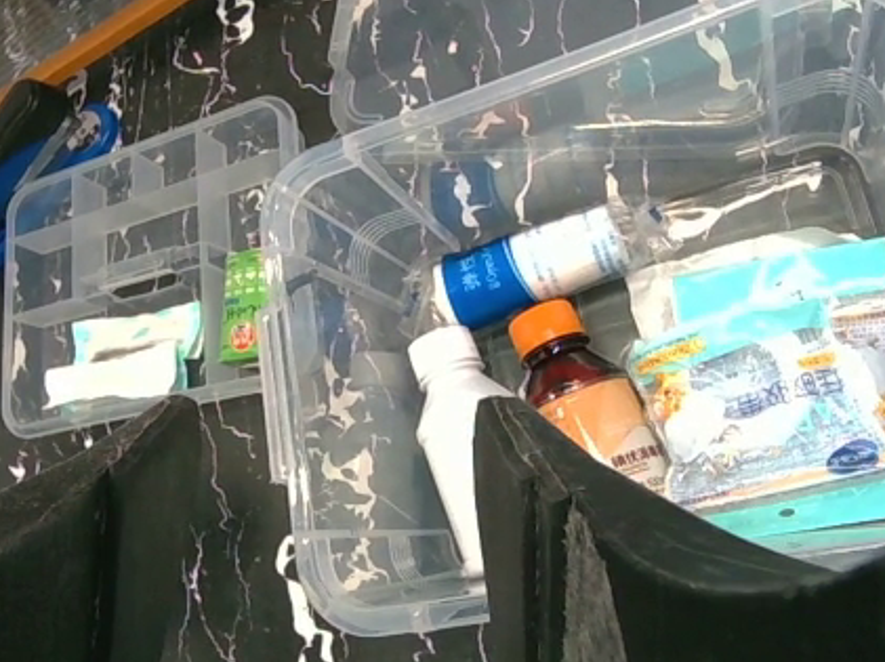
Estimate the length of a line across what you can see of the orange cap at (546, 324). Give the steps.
Actual span ≈ 2.8 cm
Edge pixels: (511, 339), (575, 313)
Span in the image = √((575 - 511)² + (339 - 313)²) = 69 px
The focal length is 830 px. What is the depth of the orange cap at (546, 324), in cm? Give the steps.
Distance = focal length · actual span / span in the image = 830 · 2.8 / 69 = 33.7 cm
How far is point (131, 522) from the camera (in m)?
0.102
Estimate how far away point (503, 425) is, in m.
0.126
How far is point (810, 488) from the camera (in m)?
0.274
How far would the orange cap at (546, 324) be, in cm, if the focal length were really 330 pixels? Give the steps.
Distance = focal length · actual span / span in the image = 330 · 2.8 / 69 = 13.4 cm
